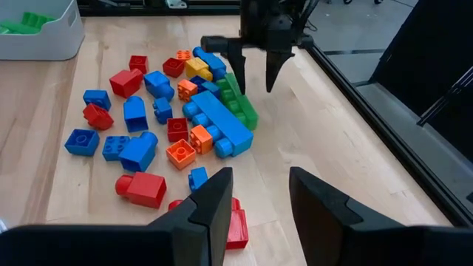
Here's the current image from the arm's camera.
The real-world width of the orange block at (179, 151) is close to 3.7 cm.
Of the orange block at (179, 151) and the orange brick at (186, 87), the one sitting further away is the orange brick.
